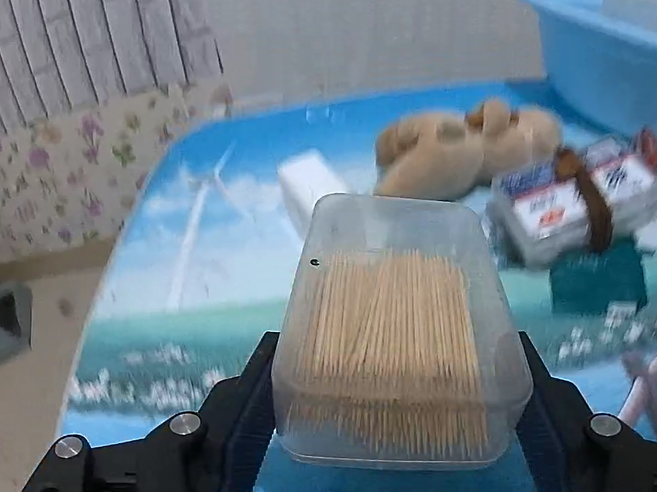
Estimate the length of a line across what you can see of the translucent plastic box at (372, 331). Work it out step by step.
Real size ≈ 5.6 cm
Edges: (283, 324), (520, 345)
Size in pixels = √((520 − 283)² + (345 − 324)²) = 238 px
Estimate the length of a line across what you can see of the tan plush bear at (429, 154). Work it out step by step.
Real size ≈ 5.9 cm
Edges: (376, 152), (483, 157)
Size in pixels = √((483 − 376)² + (157 − 152)²) = 107 px
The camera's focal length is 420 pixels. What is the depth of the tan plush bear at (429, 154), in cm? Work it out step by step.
Distance from the camera = focal length × real size / size in pixels = 420 × 5.9 / 107 = 23.2 cm
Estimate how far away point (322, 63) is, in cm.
75.4
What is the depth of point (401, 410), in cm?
8.4
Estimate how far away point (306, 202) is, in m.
0.193
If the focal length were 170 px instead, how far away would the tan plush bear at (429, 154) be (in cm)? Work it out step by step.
Distance from the camera = focal length × real size / size in pixels = 170 × 5.9 / 107 = 9.4 cm
